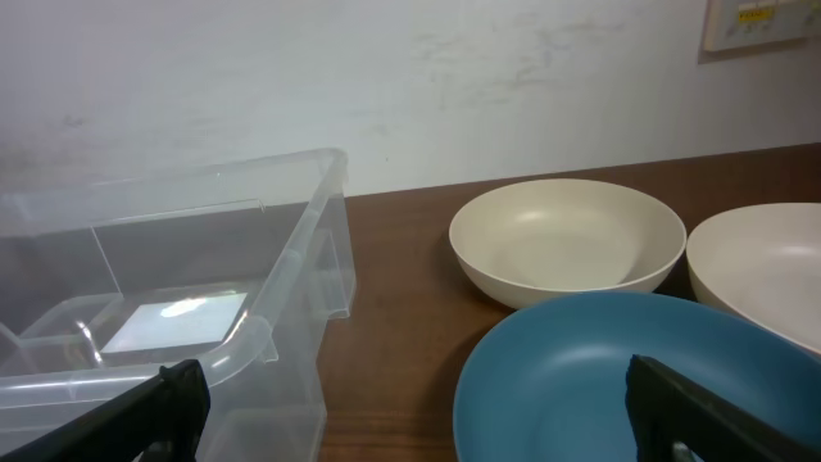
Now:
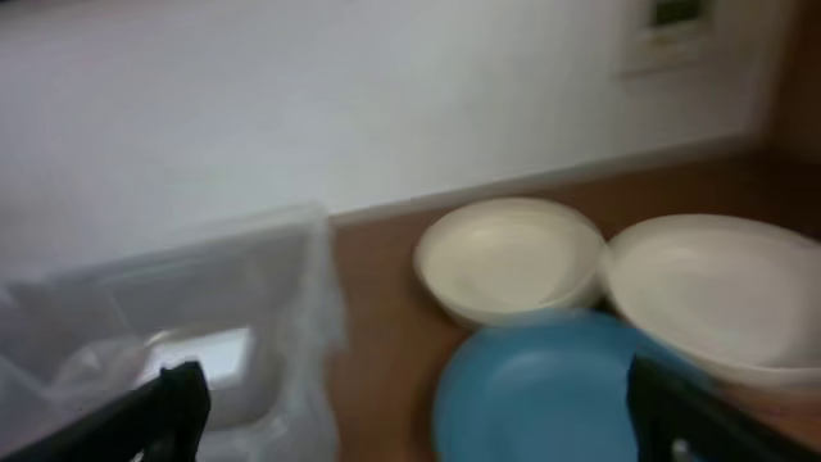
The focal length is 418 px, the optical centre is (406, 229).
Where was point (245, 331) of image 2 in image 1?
[243, 296]
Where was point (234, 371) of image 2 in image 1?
[218, 334]
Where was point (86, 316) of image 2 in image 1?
[74, 262]
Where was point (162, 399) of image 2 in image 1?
on the gripper
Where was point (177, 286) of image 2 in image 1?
[174, 236]
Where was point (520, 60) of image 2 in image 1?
[587, 29]
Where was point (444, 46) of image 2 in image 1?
[502, 7]
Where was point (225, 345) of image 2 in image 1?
[217, 310]
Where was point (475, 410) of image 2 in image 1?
[517, 405]
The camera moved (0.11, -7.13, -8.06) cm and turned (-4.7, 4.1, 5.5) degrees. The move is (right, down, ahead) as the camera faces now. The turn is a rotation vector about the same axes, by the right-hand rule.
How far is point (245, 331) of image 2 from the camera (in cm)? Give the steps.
Same point in image 1: (243, 296)
Lens distortion: small
Corrected for the turn = (243, 296) rotated by (4.7, -4.1, -5.5) degrees = (215, 280)
Parallax in y = 280 - 331 = -51 px
Pixels from centre = 280 - 229 = 51 px
Depth = (focal length * move down - pixels from centre * move ahead) / parallax = (418 * (-7.13) - 51 * (-8.06)) / (-51) = (-2980.34 - (-411.06)) / (-51) = -2569.28 / (-51) = 50.4 cm
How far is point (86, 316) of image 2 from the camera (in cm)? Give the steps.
Same point in image 1: (74, 262)
Lens distortion: small
Corrected for the turn = (74, 262) rotated by (4.7, -4.1, -5.5) degrees = (28, 264)
Parallax in x = 28 - 86 = -58 px
Pixels from centre = 28 - 406 = -378 px
Depth = (focal length * move right - pixels from centre * move ahead) / parallax = (418 * 0.11 - (-378) * (-8.06)) / (-58) = (45.98 - 3046.68) / (-58) = -3000.7 / (-58) = 51.7 cm
